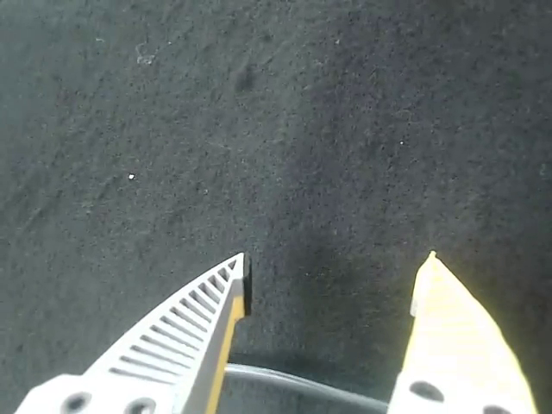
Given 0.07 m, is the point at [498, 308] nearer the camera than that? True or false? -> false
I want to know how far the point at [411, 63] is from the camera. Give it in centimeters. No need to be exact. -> The depth of the point at [411, 63] is 15 cm.
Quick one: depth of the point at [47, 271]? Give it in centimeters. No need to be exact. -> The camera sees the point at [47, 271] at a depth of 17 cm.
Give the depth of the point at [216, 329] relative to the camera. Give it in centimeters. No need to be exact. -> In this image, the depth of the point at [216, 329] is roughly 10 cm.
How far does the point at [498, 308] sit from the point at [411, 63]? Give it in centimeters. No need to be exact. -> The straight-line distance between the point at [411, 63] and the point at [498, 308] is 9 cm.
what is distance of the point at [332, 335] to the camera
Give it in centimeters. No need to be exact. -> Along the camera's viewing axis, the point at [332, 335] is 14 cm out.
